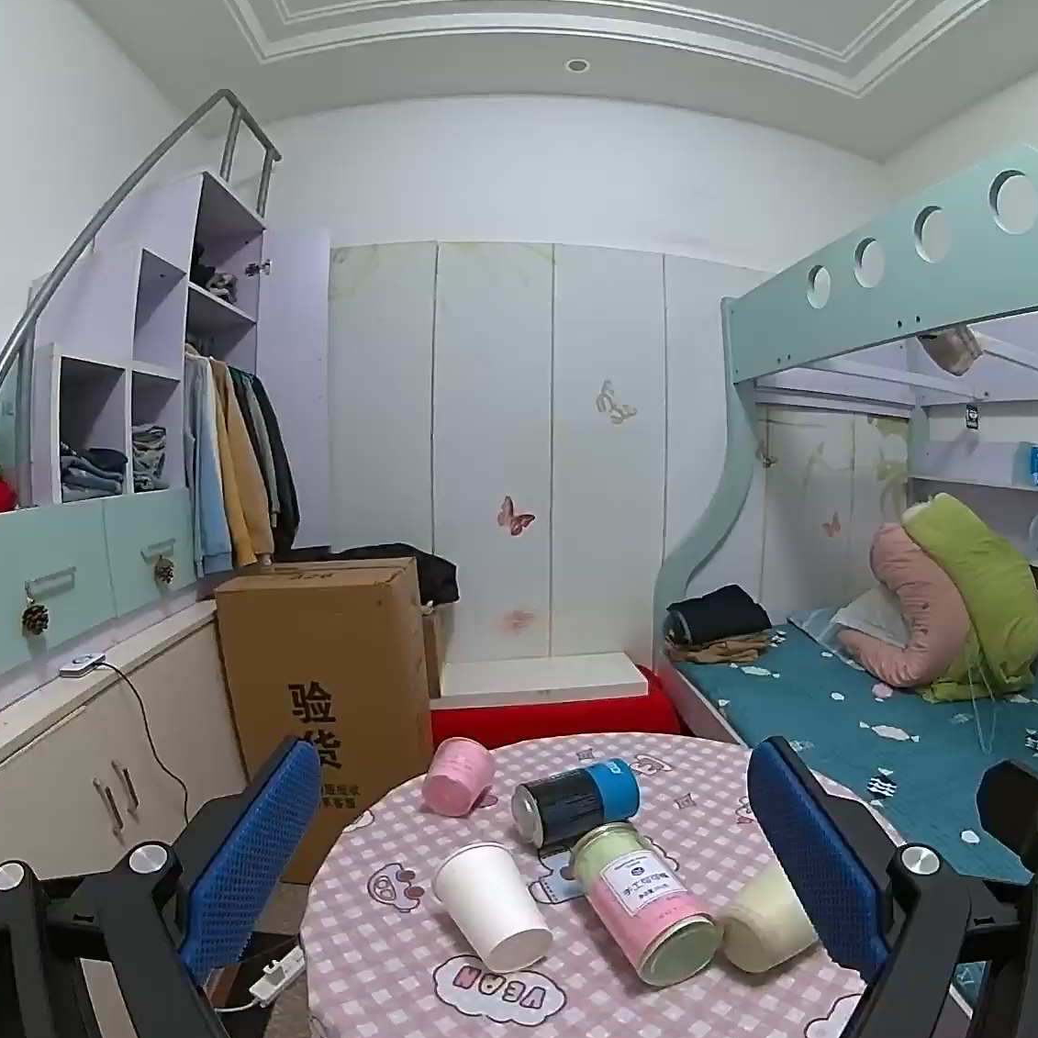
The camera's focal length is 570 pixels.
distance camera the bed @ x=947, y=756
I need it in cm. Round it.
roughly 102 cm

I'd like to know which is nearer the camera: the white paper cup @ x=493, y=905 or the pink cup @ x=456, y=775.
the white paper cup

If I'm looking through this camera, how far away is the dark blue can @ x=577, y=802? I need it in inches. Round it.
roughly 19 in

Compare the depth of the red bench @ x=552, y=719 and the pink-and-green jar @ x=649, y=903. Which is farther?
the red bench

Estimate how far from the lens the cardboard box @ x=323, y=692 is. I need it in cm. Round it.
roughly 119 cm

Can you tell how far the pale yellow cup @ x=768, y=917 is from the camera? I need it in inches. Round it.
roughly 12 in

